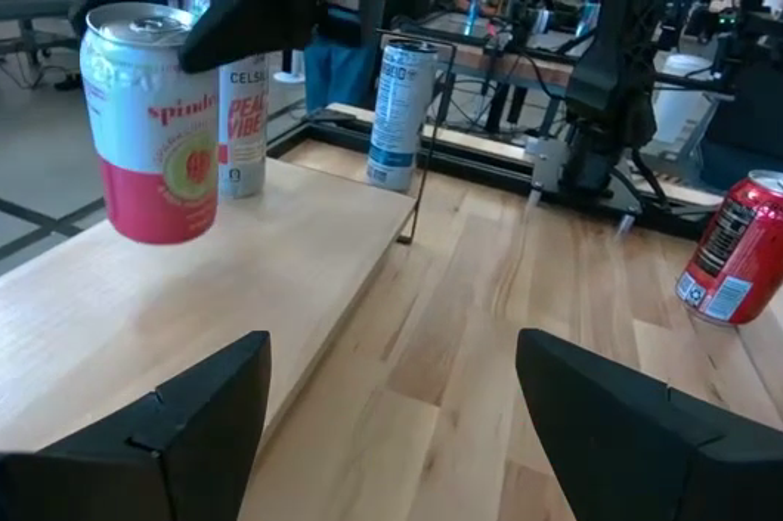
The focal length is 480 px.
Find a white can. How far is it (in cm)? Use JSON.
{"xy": [408, 64], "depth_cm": 48.2}
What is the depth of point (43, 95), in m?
3.126
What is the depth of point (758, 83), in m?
1.807
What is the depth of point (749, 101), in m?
1.856
